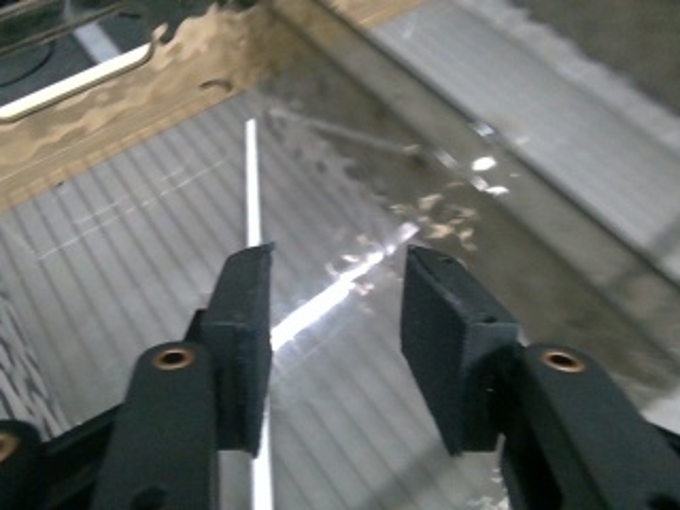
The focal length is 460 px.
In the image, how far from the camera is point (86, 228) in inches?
8.33

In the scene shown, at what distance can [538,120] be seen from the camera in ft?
0.887

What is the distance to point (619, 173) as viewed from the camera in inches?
10.09

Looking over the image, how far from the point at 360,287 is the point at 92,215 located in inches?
5.28

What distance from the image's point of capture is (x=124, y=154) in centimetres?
23.3

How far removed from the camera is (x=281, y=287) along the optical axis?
0.676 ft

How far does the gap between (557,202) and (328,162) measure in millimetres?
107

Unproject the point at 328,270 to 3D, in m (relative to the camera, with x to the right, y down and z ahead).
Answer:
(-0.006, 0.007, 0.212)

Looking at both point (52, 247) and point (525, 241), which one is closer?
point (525, 241)

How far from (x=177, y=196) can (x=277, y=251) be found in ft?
0.194

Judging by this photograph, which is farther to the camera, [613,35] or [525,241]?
[613,35]

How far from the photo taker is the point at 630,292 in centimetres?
14.7

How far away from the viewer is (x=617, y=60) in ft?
0.902

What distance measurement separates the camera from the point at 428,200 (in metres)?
0.173

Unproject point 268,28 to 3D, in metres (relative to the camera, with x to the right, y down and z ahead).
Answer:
(-0.032, -0.100, 0.201)

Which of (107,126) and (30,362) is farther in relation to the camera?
(107,126)

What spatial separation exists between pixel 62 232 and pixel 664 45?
0.317 m

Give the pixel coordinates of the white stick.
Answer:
[253,200]
